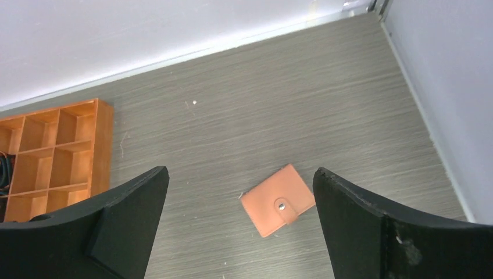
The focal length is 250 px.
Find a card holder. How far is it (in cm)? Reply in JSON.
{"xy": [279, 199], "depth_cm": 40.2}
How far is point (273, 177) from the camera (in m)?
0.418
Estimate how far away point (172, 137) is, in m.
0.495
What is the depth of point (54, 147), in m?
0.482
